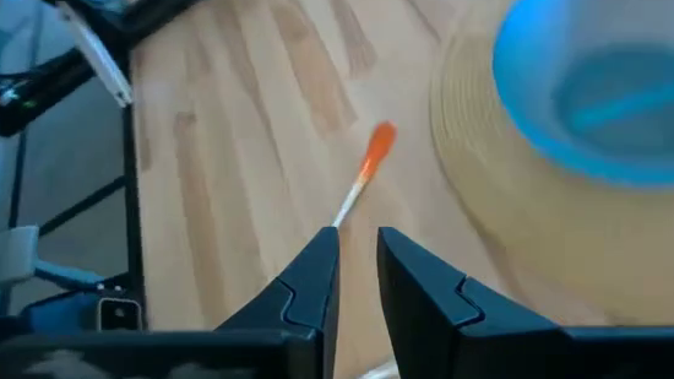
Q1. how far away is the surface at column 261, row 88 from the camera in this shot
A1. 44.5 centimeters.

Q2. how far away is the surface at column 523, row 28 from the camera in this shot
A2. 27.6 centimeters.

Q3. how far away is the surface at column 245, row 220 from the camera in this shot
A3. 38.9 centimeters.

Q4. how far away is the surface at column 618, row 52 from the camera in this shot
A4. 29.9 centimeters.

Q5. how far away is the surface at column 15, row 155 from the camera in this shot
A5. 225.4 centimeters.

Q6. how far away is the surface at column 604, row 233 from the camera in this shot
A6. 26.4 centimeters.

